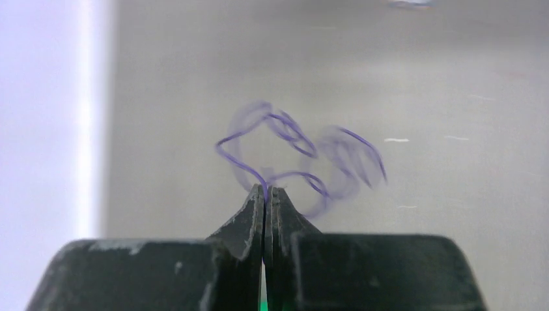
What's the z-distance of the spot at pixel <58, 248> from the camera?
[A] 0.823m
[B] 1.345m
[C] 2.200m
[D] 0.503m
D
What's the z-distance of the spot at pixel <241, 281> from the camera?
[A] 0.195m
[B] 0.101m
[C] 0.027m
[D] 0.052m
D
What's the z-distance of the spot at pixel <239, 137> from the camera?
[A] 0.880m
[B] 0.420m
B
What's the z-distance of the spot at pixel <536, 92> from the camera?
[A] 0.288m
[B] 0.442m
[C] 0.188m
A
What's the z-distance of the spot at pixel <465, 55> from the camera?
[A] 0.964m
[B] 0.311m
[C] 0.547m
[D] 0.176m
B
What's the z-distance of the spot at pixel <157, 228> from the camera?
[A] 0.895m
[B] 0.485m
B
